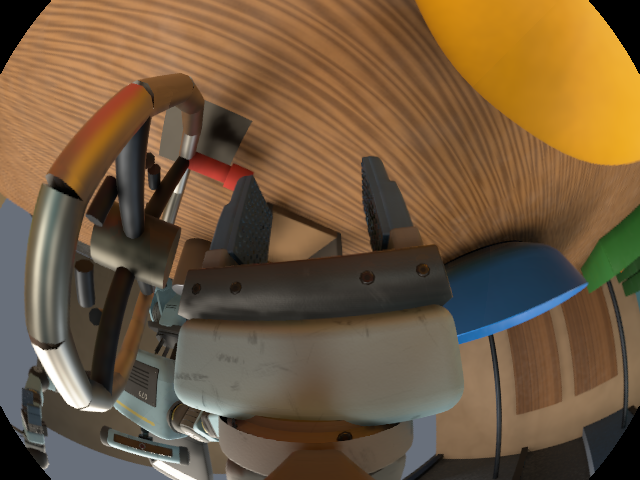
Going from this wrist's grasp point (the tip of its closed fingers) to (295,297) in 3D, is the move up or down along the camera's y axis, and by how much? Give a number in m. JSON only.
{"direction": "down", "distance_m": 0.048}

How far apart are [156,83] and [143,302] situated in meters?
0.216

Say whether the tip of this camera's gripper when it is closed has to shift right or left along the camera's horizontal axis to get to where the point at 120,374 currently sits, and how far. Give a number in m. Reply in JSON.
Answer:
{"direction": "left", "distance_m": 0.144}

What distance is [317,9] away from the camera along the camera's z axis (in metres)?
0.100

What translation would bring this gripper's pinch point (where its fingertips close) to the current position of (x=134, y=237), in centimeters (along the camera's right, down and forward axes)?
(-11.1, 2.9, -2.7)

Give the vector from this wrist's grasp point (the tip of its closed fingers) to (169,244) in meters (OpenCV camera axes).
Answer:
(-0.091, 0.034, -0.012)

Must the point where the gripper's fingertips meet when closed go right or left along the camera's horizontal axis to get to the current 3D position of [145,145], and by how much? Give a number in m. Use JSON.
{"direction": "left", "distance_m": 0.068}

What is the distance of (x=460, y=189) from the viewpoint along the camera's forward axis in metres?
0.262

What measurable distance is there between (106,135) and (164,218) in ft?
0.672

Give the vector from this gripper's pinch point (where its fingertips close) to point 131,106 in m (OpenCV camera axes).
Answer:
(-0.056, -0.013, -0.086)

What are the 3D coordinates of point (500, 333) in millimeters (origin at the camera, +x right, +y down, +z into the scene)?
(2590, 1342, 2145)

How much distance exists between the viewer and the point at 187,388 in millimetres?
49

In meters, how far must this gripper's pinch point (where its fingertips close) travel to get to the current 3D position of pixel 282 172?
0.135

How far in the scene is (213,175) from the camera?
0.641 feet

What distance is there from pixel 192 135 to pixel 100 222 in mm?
119

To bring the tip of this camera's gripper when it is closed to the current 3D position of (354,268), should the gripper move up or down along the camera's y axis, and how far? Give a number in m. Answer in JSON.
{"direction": "down", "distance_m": 0.039}

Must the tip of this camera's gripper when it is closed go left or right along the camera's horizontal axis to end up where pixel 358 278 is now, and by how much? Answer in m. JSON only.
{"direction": "right", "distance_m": 0.017}

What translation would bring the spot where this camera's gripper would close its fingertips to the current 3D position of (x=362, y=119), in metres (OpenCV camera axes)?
(0.047, -0.089, 0.062)

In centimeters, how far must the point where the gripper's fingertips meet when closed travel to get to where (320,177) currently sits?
13.5

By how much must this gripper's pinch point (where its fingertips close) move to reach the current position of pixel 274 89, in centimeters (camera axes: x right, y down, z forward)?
(-3.6, -10.6, 3.4)
